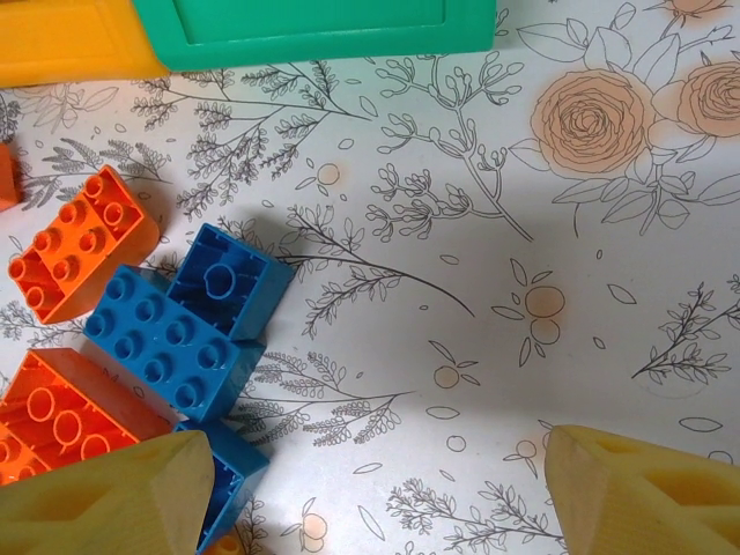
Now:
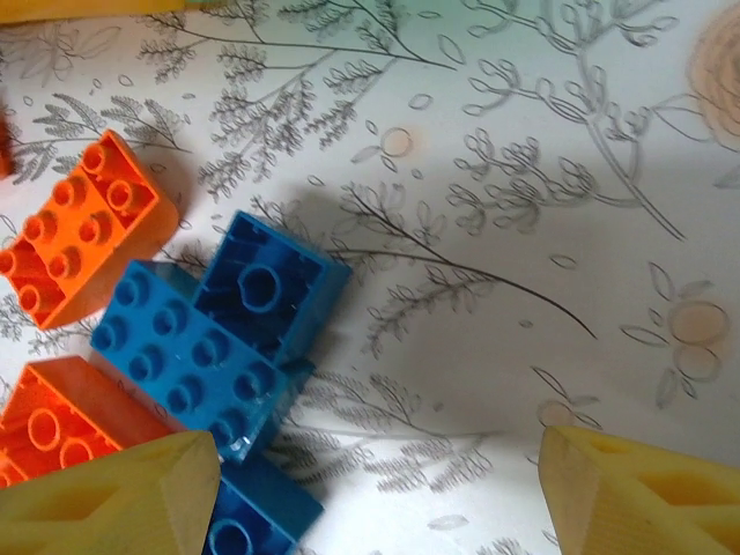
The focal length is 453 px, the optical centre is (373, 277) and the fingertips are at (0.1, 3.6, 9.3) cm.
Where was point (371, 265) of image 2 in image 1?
[309, 267]
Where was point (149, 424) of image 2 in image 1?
[129, 400]
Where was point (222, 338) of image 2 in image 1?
[190, 320]
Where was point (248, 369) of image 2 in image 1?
[208, 343]
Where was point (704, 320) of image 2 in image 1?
[549, 300]
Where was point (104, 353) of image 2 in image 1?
[95, 339]
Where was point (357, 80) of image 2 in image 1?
[300, 128]
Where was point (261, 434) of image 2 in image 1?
[219, 398]
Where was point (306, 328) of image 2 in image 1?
[256, 313]
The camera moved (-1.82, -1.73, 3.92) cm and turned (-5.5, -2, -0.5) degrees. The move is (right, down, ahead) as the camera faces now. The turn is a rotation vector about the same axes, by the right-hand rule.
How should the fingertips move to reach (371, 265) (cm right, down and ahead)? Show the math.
In image 1: (309, 267)
Lens distortion: small
Without the rotation = (309, 267) rotated by (5.5, 2, 0.5) degrees = (325, 223)
Parallax in x = 325 - 371 = -46 px
Pixels from centre = 325 - 373 = -48 px
Depth = (focal length * move right - pixels from centre * move ahead) / parallax = (453 * (-1.82) - (-48) * 3.92) / (-46) = (-824.46 - (-188.16)) / (-46) = -636.3 / (-46) = 13.8 cm
Right of the camera = (x - centre x) * depth / focal length = (371 - 373) * 13.8 / 453 = -0.1 cm
Down from the camera = (y - centre y) * depth / focal length = (265 - 277) * 13.8 / 453 = -0.4 cm
Offset = (right, down, depth) - fingertips = (-0.1, -0.4, 13.8) - (0.1, 3.6, 9.3) = (-0.2, -4.0, 4.5) cm
Is that point where the fingertips would close? no
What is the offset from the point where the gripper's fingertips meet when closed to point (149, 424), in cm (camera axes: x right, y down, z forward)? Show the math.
In image 1: (129, 400)
Lens distortion: small
Without the rotation = (129, 400) rotated by (5.5, 2, 0.5) degrees = (153, 351)
Parallax in y = 351 - 424 = -73 px
Pixels from centre = 351 - 277 = 74 px
Depth = (focal length * move down - pixels from centre * move ahead) / parallax = (453 * (-1.73) - 74 * 3.92) / (-73) = (-783.69 - 290.08) / (-73) = -1073.77 / (-73) = 14.7 cm
Right of the camera = (x - centre x) * depth / focal length = (149 - 373) * 14.7 / 453 = -7.3 cm
Down from the camera = (y - centre y) * depth / focal length = (424 - 277) * 14.7 / 453 = 4.8 cm
Offset = (right, down, depth) - fingertips = (-7.3, 4.8, 14.7) - (0.1, 3.6, 9.3) = (-7.4, 1.2, 5.4) cm
Is that point where the fingertips would close? no
